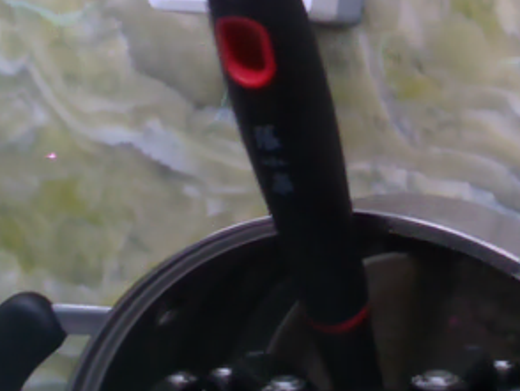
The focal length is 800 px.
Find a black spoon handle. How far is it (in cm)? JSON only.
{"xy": [260, 23], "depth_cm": 17.5}
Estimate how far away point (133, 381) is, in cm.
31.0
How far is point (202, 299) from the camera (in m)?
0.32
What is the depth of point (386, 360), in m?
0.37
